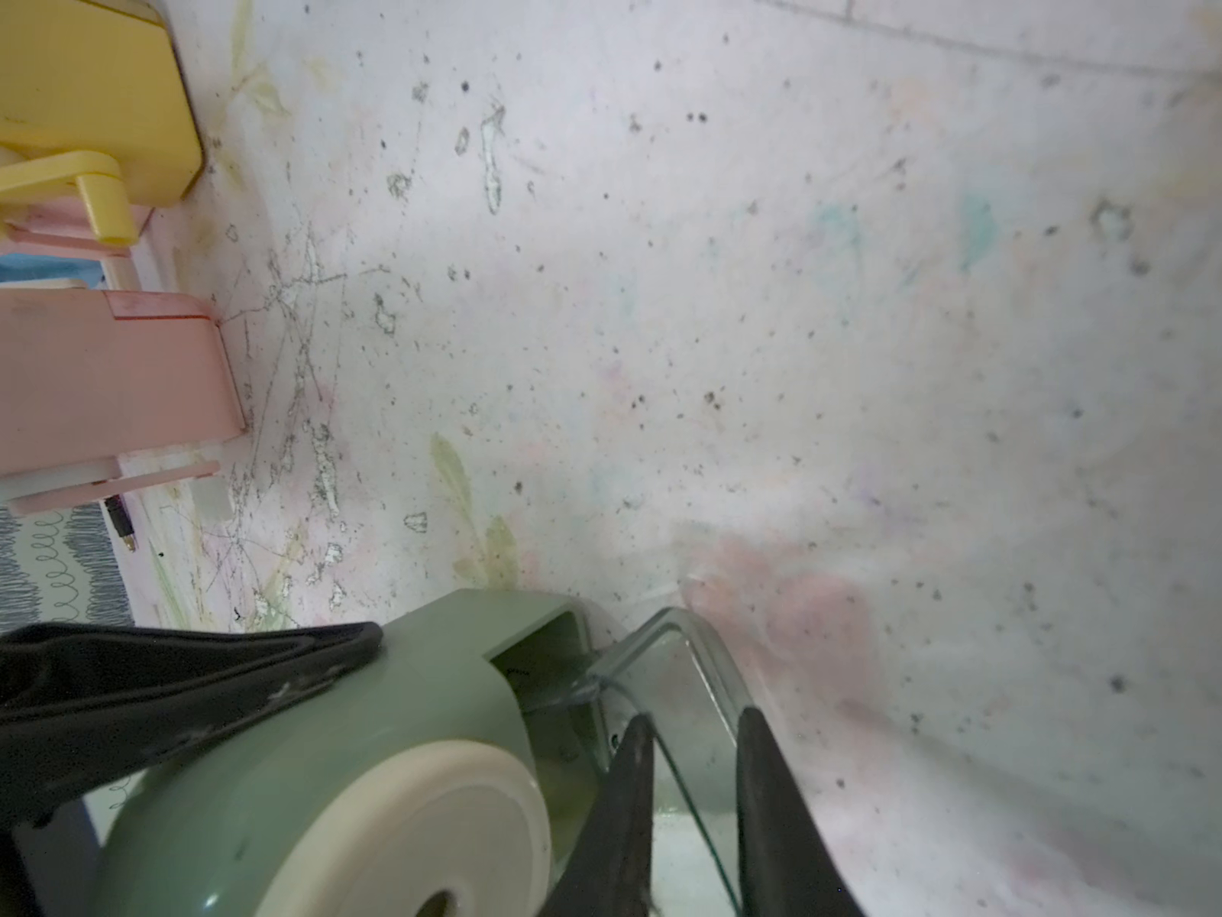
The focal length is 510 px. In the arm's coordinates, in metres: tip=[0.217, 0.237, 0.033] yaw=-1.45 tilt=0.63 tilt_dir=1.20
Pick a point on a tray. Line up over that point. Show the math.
Tray: at (674, 661)
Spot straight below the gripper: (744, 679)
Offset right in the picture ≈ -0.018 m
Offset up in the picture ≈ 0.000 m
Picture right, in the arm's axes = (cos(yaw), sin(yaw)) = (cos(-1.45), sin(-1.45)) = (0.121, -0.993)
Picture up, in the arm's axes = (-sin(yaw), cos(yaw)) = (0.993, 0.121)
Move = offset right * picture right + offset up * picture up = -0.018 * (0.121, -0.993) + 0.000 * (0.993, 0.121) = (-0.002, 0.018) m
New position = tip + move = (0.217, 0.237) + (-0.002, 0.018) = (0.215, 0.255) m
Distance to move = sqrt((-0.002)^2 + 0.018^2) = 0.018 m
Lined up before moving (within 0.02 m)? 0.018 < 0.02, so yes
